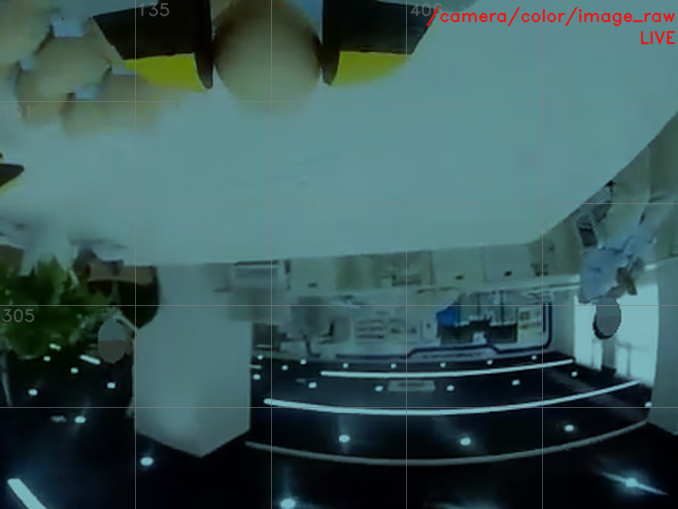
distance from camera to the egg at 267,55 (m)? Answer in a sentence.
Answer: I'd estimate 0.09 m.
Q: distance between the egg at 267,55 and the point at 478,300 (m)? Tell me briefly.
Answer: Around 5.61 m.
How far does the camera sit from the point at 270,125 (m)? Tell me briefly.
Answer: About 0.30 m.
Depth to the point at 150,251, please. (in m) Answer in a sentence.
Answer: I'd say 0.90 m.
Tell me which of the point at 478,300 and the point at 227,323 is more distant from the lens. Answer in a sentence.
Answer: That would be the point at 478,300.
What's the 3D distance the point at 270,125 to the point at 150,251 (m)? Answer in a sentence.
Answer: The distance is about 0.80 m.
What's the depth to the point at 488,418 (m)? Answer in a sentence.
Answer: I'd estimate 4.22 m.
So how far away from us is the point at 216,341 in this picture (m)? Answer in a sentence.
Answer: I'd say 3.42 m.
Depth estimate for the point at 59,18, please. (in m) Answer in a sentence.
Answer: That's 0.09 m.
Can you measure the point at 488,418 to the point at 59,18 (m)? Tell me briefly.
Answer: Approximately 5.42 m.
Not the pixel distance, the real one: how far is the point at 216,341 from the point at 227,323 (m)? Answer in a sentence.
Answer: They're about 0.28 m apart.
